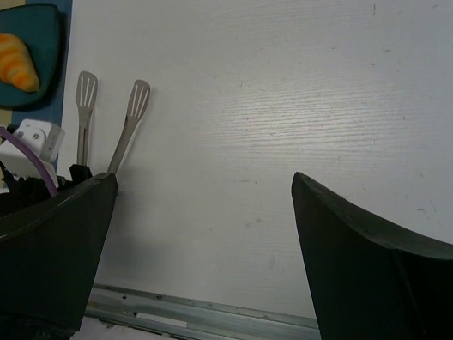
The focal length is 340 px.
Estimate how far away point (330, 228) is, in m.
0.10
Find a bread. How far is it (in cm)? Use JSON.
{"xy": [6, 61], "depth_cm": 54.9}
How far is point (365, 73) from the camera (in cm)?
40.2
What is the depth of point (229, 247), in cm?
43.1
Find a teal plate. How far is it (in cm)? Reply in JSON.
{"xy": [34, 23], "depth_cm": 57.9}
